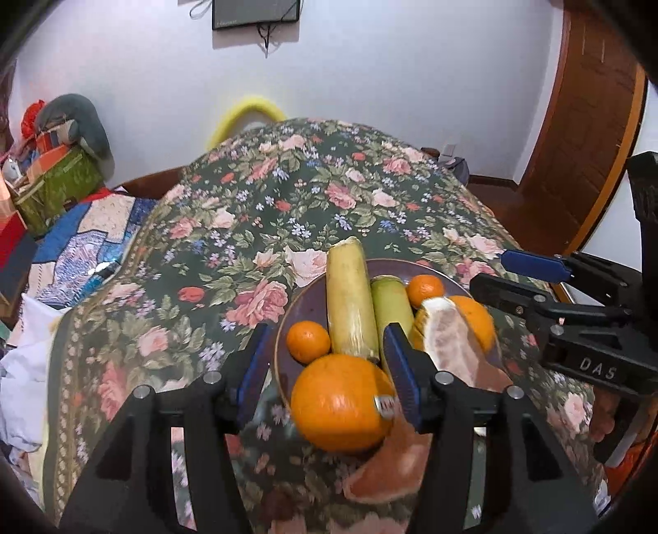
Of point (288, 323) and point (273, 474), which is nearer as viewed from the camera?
point (273, 474)

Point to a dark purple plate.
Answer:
[288, 324]

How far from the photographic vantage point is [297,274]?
10.19 inches

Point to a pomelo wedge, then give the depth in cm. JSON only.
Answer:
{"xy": [452, 332], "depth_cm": 14.6}

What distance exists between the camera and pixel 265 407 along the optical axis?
0.158 meters

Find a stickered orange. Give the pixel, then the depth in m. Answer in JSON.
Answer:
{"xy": [341, 402], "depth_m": 0.119}

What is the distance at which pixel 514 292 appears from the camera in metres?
0.111

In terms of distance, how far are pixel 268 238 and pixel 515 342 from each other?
313 millimetres

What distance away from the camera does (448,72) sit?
3.388 feet

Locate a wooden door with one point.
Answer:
(584, 123)

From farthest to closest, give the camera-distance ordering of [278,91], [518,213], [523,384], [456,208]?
[518,213] > [278,91] > [456,208] > [523,384]

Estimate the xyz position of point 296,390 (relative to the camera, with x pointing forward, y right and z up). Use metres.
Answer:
(0.132, -0.019, -0.072)

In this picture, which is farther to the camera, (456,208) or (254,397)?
(456,208)

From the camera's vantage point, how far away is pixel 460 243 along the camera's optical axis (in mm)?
317

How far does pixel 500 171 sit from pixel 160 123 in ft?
7.988

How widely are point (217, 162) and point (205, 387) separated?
485 millimetres

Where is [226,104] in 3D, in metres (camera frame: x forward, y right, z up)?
(1.003, -0.514, 0.799)

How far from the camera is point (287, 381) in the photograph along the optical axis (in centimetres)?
16.7

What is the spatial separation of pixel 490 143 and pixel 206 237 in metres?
1.988

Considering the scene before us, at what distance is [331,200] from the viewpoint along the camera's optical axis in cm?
35.2

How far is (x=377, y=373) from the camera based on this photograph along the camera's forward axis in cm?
14.1
